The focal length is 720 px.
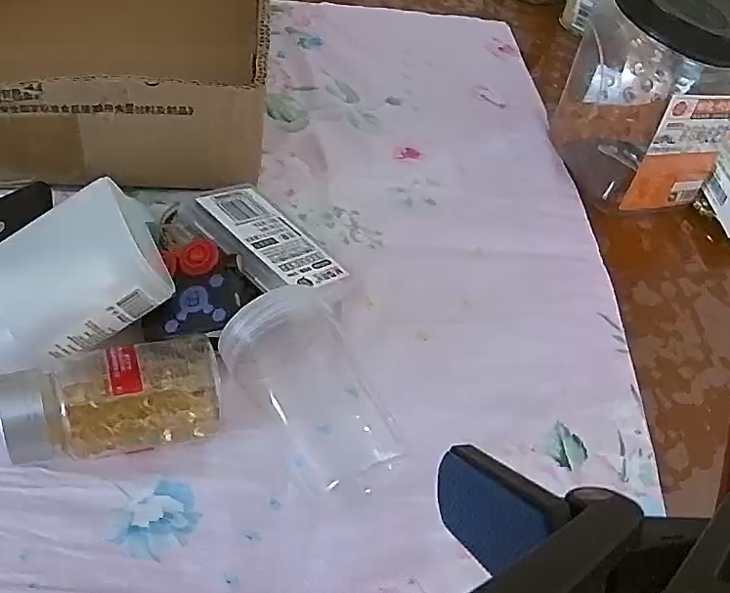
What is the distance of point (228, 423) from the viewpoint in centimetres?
32.2

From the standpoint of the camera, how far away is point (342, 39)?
0.533 meters

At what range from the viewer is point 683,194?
1.519ft

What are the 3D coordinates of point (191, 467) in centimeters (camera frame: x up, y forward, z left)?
(-7.5, 30.5, 7.4)

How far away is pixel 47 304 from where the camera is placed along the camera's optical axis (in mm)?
288

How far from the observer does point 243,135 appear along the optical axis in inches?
14.68

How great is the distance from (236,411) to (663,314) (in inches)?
10.23

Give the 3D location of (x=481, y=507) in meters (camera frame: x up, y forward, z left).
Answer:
(-0.036, 0.121, -0.021)

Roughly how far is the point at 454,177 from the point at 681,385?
0.617 feet

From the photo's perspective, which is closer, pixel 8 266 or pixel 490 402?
pixel 8 266

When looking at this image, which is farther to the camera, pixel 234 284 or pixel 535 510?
pixel 234 284

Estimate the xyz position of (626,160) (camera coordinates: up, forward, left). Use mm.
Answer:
(83, 436, -169)

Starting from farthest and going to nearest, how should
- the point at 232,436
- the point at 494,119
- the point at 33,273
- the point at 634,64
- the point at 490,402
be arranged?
the point at 494,119, the point at 634,64, the point at 490,402, the point at 232,436, the point at 33,273

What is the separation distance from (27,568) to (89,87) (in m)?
0.232

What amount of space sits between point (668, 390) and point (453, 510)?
294 millimetres

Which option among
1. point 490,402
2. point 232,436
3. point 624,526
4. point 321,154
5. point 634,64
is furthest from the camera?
point 321,154

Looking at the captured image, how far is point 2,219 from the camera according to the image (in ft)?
1.135

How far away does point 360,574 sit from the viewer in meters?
0.289

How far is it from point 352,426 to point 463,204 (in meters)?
0.169

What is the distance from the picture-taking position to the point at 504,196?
449 millimetres

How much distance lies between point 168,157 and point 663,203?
0.320m

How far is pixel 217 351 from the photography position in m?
0.339

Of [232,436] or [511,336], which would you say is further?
[511,336]
